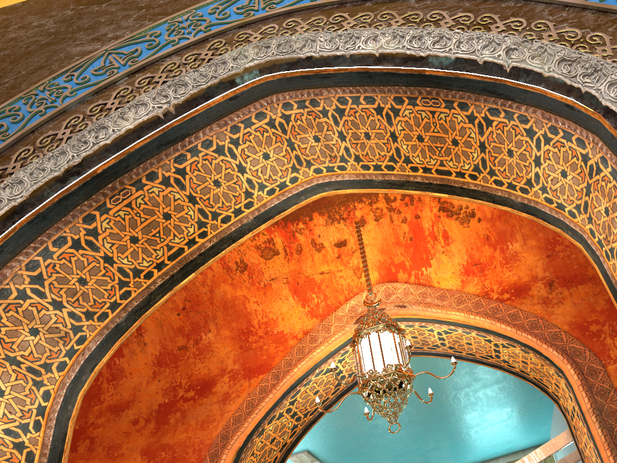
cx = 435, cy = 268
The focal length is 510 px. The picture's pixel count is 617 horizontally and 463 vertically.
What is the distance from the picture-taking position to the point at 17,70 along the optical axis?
3839 mm

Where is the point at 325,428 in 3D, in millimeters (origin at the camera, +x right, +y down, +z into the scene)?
(-1670, 2572, 8254)

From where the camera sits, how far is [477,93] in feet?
9.97

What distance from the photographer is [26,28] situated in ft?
13.8

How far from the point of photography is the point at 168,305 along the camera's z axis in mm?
5845

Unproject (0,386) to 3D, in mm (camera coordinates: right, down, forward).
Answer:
(-2437, 669, 2914)

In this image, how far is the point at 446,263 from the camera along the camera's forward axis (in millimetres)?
5912

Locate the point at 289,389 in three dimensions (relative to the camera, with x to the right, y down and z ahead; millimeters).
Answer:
(-1548, 1329, 5647)

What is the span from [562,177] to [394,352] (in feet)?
6.84

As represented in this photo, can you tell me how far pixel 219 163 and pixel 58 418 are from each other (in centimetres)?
191

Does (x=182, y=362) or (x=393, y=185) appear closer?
(x=393, y=185)

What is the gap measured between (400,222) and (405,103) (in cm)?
257

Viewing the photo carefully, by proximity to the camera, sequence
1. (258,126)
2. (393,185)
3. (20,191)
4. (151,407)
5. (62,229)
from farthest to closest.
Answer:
(151,407), (393,185), (258,126), (62,229), (20,191)

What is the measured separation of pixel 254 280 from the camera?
5.86 metres

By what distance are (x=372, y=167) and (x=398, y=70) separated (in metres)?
0.93

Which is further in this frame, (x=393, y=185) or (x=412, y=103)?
(x=393, y=185)

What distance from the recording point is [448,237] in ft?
19.4

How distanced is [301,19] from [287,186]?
1184 millimetres

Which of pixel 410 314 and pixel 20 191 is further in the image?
pixel 410 314

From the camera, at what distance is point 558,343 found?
533cm

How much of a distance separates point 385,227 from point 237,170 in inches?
92.5

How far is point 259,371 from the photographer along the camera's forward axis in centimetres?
572

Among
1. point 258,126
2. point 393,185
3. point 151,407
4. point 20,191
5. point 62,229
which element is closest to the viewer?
point 20,191
